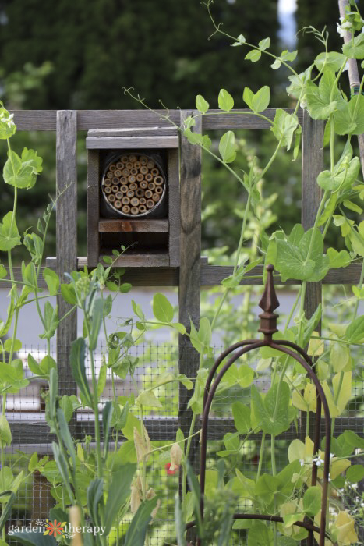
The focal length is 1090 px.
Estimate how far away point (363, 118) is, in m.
1.69
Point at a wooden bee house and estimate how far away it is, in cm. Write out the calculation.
Position in the image: (132, 196)
Edge pixels: (131, 129), (136, 266)
Size in the image = √((136 − 131)² + (266 − 129)²) = 137 px
True size ≈ 24.5 cm
Depth = focal length × true size ÷ size in the image = 1090 × 24.5 ÷ 137 = 194.9 cm
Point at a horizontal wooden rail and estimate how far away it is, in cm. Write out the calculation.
Position in the image: (142, 120)
Edge pixels: (15, 120), (301, 118)
Size in the image = √((301 − 15)² + (120 − 118)²) = 286 px
True size ≈ 52.4 cm
Depth = focal length × true size ÷ size in the image = 1090 × 52.4 ÷ 286 = 199.7 cm
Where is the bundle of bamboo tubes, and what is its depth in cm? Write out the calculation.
Position in the image: (133, 184)
Edge pixels: (104, 196), (160, 172)
Size in the image = √((160 − 104)² + (196 − 172)²) = 61 px
True size ≈ 10.9 cm
Depth = focal length × true size ÷ size in the image = 1090 × 10.9 ÷ 61 = 194.8 cm
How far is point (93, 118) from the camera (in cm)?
199.0
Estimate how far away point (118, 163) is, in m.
1.94
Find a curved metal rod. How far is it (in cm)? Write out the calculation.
Position in the image: (207, 410)
Edge pixels: (201, 515), (254, 340)
Size in the image = √((254 − 201)² + (515 − 340)²) = 183 px
True size ≈ 25.5 cm
Depth = focal length × true size ÷ size in the image = 1090 × 25.5 ÷ 183 = 151.9 cm
